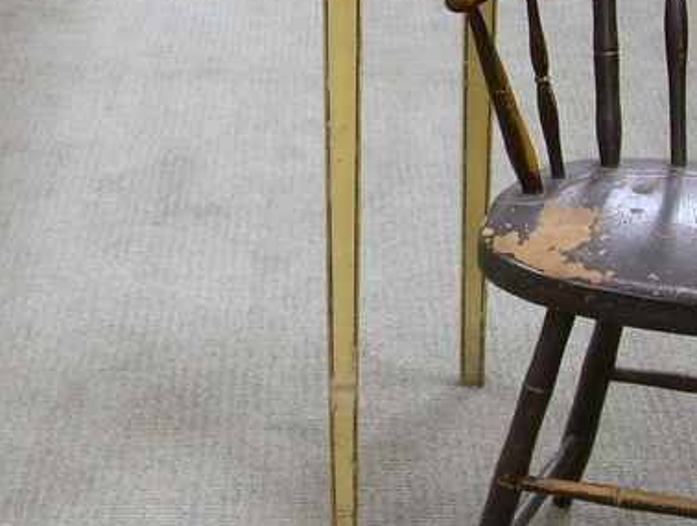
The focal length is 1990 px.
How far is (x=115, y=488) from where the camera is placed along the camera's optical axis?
2.29 meters

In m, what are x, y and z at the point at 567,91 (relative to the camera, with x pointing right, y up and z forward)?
(0.38, 0.30, 3.45)

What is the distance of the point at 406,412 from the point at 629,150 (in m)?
0.94

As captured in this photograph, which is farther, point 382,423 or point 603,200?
point 382,423

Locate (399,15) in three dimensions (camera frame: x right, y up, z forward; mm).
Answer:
(98, 479, 3843)

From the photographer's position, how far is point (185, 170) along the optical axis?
10.2ft

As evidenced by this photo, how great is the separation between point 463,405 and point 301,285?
0.39 metres

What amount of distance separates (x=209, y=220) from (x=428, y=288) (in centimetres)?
39

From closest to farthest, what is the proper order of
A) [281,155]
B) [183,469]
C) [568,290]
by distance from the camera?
1. [568,290]
2. [183,469]
3. [281,155]

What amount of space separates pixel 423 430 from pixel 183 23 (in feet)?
5.30

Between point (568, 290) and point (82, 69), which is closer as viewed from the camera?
point (568, 290)

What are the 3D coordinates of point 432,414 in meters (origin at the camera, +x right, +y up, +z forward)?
(0.10, -0.18, 2.44)

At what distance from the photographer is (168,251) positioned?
284cm

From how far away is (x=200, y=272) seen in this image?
9.13 ft

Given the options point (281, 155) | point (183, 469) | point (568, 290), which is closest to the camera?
point (568, 290)

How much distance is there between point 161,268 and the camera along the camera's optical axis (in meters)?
2.79

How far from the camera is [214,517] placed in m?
2.23

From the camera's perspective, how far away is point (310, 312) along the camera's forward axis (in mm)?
2679

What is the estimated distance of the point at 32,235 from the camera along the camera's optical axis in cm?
290

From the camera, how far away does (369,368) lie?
2548mm

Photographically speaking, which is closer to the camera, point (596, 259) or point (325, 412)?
point (596, 259)

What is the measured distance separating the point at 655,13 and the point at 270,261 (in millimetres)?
1334

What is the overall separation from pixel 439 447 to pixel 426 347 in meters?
0.25
